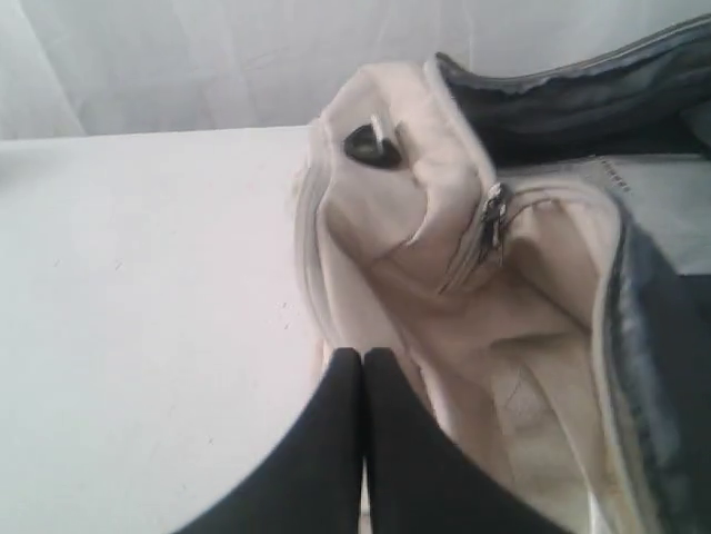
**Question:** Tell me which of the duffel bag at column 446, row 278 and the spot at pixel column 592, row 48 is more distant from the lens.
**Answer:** The spot at pixel column 592, row 48 is deeper.

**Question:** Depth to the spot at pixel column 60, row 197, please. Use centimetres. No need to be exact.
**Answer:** Approximately 62 cm.

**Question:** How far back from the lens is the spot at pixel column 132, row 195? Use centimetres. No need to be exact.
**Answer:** Roughly 61 cm.

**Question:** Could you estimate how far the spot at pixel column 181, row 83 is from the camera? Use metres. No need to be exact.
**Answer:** The camera is 0.77 m from the spot at pixel column 181, row 83.

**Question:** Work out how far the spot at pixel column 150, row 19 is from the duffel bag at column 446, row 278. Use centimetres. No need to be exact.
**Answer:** 64 cm or so.

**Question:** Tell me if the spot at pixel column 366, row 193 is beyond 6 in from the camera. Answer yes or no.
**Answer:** yes

